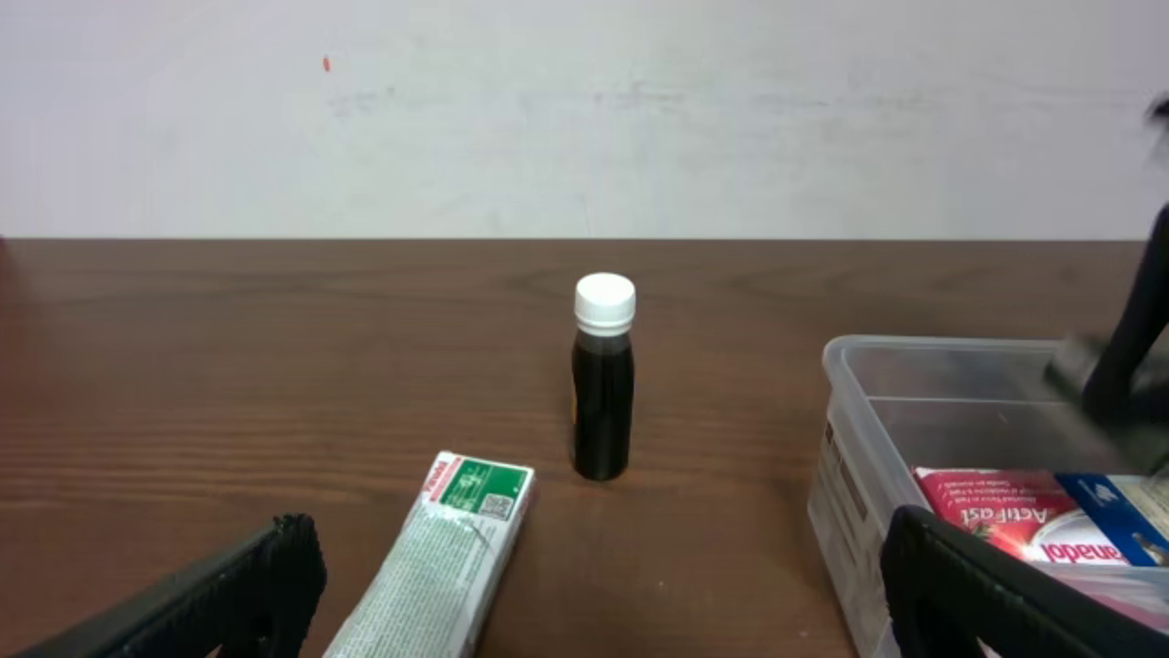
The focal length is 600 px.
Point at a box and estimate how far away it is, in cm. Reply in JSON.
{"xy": [421, 613], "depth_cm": 23.1}
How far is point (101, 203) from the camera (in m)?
0.577
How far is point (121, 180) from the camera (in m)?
0.567
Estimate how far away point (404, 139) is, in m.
0.560
